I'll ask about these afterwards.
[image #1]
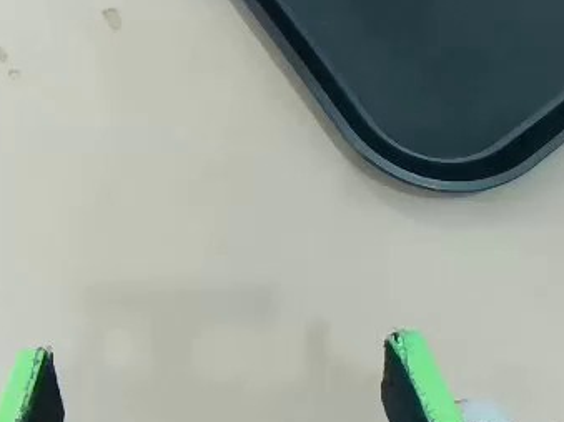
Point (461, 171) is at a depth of 24.5 centimetres.
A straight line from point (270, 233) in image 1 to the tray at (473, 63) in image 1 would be 11.5 centimetres long.
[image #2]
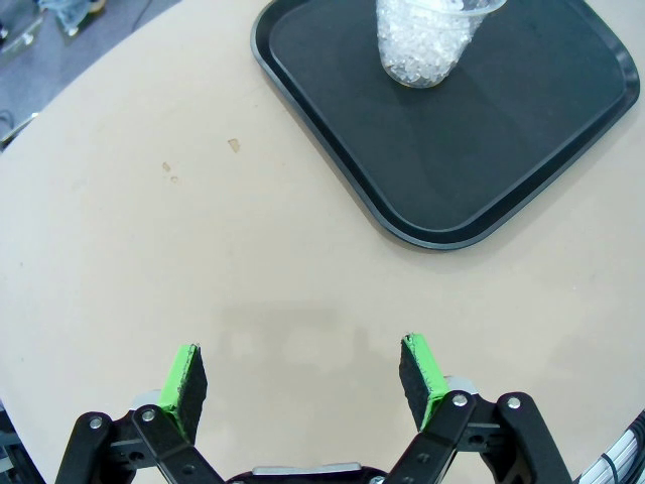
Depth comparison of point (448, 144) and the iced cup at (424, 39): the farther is point (448, 144).
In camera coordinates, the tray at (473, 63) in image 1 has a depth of 25.0 centimetres.
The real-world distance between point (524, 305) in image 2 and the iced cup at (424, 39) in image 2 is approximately 19.5 centimetres.
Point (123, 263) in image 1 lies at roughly 24.9 centimetres from the camera.
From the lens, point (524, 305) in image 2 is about 23.7 centimetres away.
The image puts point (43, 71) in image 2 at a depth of 128.9 centimetres.
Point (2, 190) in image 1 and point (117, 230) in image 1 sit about 5.8 centimetres from each other.
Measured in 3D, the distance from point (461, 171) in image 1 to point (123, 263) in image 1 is 14.7 centimetres.
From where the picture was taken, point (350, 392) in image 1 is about 24.4 centimetres away.
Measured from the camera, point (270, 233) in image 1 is 24.9 centimetres away.
